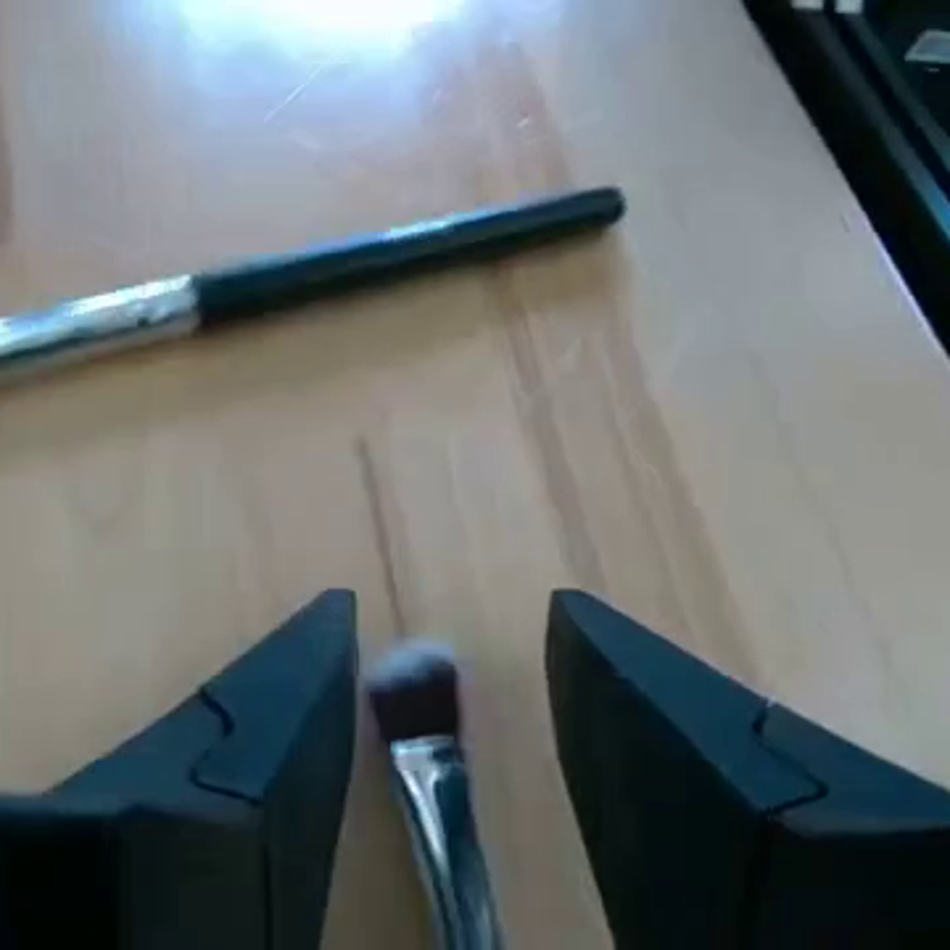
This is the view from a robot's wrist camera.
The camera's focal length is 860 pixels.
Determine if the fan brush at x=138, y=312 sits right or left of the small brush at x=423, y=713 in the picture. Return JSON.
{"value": "left"}
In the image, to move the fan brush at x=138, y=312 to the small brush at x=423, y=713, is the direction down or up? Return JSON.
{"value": "down"}
